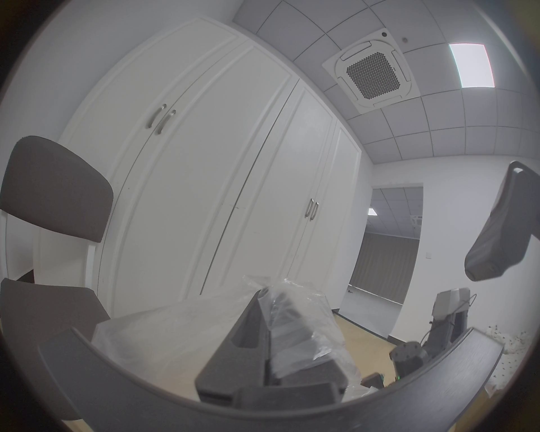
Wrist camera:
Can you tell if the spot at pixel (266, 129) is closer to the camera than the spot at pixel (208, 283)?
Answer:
nope
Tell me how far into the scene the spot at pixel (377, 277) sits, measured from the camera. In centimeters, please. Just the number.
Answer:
478
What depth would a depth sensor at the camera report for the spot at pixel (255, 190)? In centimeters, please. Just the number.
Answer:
60
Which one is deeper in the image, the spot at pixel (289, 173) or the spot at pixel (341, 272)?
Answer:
spot at pixel (341, 272)
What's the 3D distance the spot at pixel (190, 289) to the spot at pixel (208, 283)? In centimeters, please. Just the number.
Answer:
7
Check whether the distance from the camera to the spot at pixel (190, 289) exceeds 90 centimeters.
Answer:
nope
